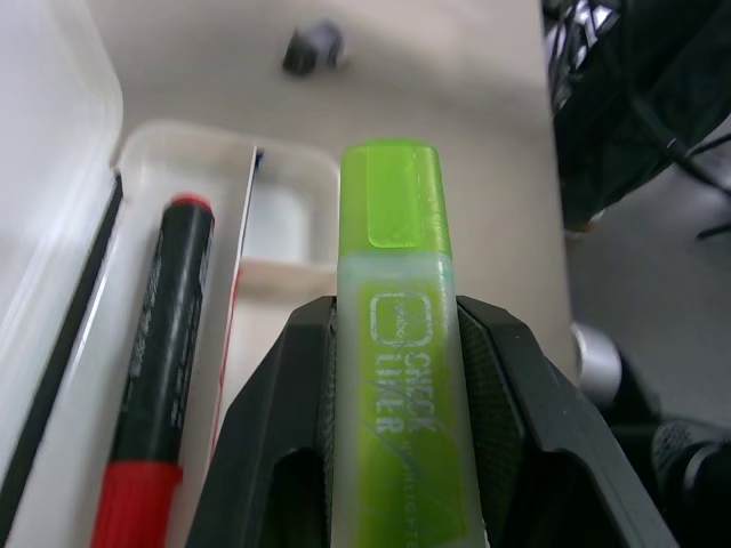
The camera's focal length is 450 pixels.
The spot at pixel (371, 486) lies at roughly 73 millimeters from the camera.
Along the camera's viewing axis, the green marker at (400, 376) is 79 millimeters out.
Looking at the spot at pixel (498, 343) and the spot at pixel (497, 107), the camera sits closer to the spot at pixel (498, 343).
